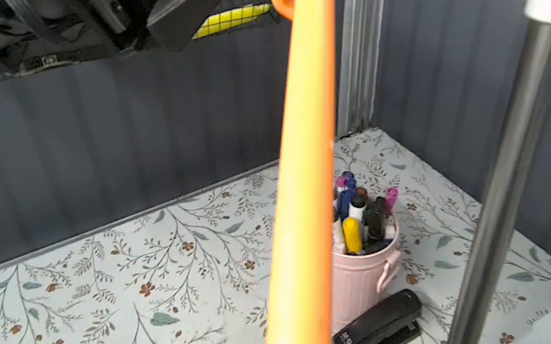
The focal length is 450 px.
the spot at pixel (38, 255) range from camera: 61.7 cm
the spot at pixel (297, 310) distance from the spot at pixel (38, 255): 62.9 cm
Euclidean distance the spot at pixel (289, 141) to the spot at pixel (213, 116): 62.9 cm
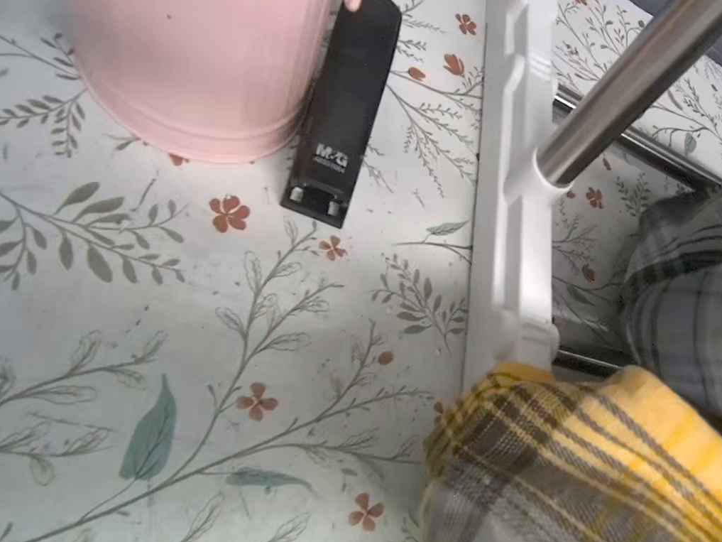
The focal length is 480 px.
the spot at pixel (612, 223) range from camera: 30.7 cm
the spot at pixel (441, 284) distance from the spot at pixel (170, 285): 12.1 cm
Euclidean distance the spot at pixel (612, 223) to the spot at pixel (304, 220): 20.8 cm
